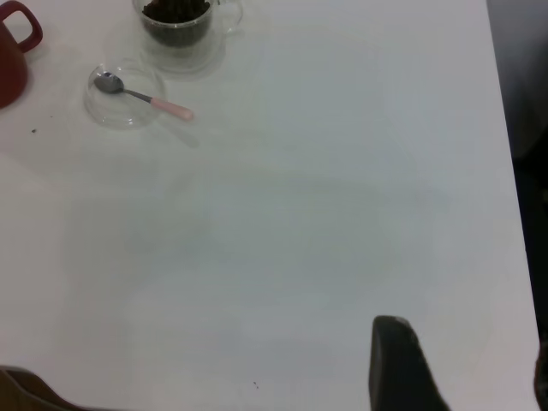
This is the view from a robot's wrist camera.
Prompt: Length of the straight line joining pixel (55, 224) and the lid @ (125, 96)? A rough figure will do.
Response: 17 cm

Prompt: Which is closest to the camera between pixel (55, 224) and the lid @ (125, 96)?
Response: pixel (55, 224)

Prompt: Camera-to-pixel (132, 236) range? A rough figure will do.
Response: 50 cm

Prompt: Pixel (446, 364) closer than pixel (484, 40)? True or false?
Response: true

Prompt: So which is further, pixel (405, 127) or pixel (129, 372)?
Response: pixel (405, 127)

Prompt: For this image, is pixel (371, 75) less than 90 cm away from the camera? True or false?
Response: true

